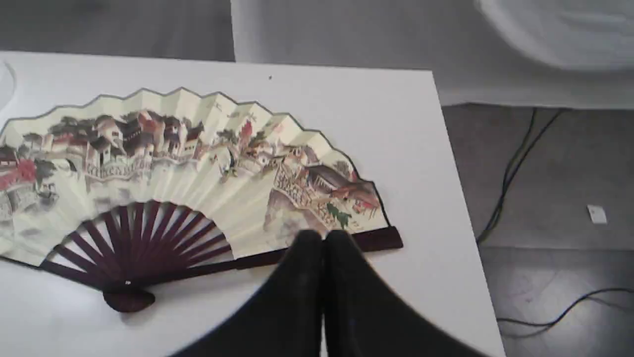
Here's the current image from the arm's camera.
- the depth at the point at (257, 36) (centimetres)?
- ~154cm
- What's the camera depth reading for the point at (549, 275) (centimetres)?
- ~141cm
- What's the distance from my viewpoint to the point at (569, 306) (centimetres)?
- ~135cm
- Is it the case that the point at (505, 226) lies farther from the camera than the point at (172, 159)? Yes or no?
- Yes
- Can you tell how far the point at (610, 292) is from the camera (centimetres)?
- ~139cm
